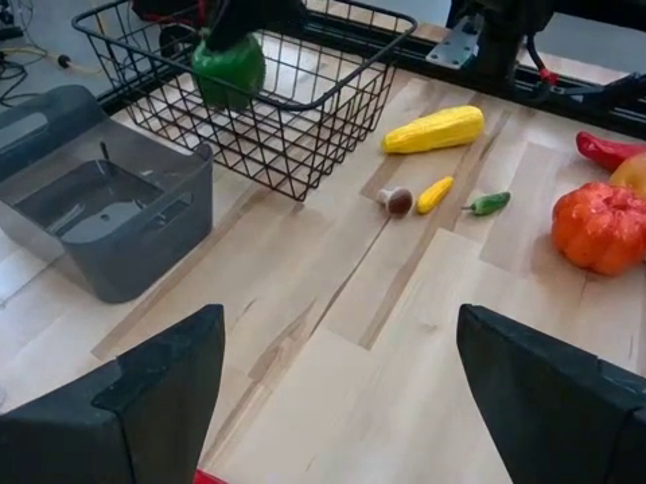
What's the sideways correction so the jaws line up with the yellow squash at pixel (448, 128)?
right by 14.8cm

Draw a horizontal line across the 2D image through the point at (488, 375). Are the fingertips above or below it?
above

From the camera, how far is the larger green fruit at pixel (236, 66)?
44.8cm

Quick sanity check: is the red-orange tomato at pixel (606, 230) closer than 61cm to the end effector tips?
yes

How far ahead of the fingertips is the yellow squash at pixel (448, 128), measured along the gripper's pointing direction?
40.0cm

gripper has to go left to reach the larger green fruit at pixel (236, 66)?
yes

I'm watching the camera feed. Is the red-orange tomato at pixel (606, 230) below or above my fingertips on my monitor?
above

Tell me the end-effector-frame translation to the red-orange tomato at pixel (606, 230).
right by 23.6cm, then down by 5.3cm, then forward by 24.0cm

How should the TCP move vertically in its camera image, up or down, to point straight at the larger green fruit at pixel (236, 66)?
up

